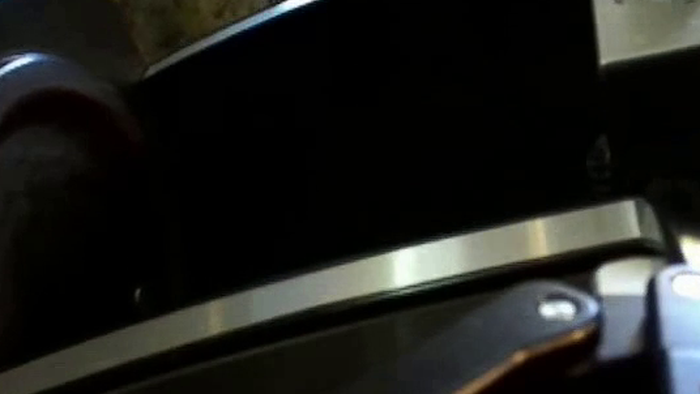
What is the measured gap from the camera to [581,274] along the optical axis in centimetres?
14.8

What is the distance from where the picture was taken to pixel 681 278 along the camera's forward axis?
12.4cm

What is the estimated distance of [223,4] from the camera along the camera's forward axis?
1.880 feet

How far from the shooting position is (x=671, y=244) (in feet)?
0.46

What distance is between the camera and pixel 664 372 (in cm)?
9.8
